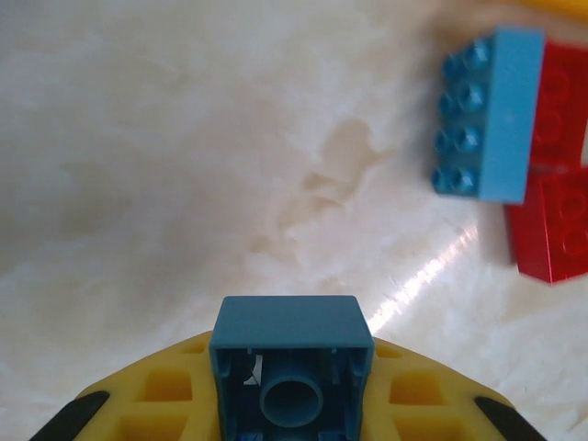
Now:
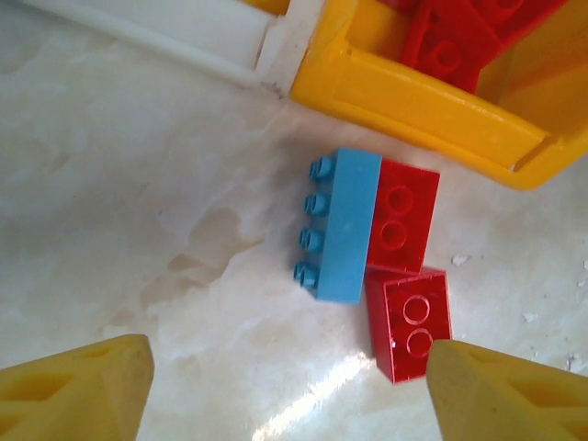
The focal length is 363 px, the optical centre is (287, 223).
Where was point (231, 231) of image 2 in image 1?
[362, 143]
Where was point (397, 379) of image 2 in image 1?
[554, 279]
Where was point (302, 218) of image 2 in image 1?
[434, 122]
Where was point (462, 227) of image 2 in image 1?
out of view
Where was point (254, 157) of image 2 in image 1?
[381, 59]
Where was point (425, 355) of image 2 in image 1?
[581, 253]
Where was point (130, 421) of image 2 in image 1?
on the gripper
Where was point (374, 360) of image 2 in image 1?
[512, 267]
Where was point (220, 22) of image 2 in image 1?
out of view
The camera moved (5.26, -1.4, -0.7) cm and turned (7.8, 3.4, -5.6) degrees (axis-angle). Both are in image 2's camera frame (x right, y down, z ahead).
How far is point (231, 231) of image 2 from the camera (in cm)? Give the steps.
Same point in image 1: (362, 143)
Lens distortion: small
Corrected for the turn = (362, 143) rotated by (-7.8, -3.4, 5.6) degrees = (343, 201)
Disparity in x = 343 - 231 = 112 px
Pixels from centre = 343 - 287 = 56 px
Depth = (focal length × move right - pixels from centre × move ahead) / disparity = (363 × 5.26 - 56 × (-0.7)) / 112 = (1909.38 - (-39.2)) / 112 = 1948.58 / 112 = 17.4 cm
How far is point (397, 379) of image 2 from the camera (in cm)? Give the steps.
Same point in image 1: (554, 279)
Lens distortion: small
Corrected for the turn = (554, 279) rotated by (-7.8, -3.4, 5.6) degrees = (522, 353)
Disparity in x = 522 - 397 = 125 px
Pixels from centre = 522 - 287 = 235 px
Depth = (focal length × move right - pixels from centre × move ahead) / disparity = (363 × 5.26 - 235 × (-0.7)) / 125 = (1909.38 - (-164.5)) / 125 = 2073.88 / 125 = 16.6 cm
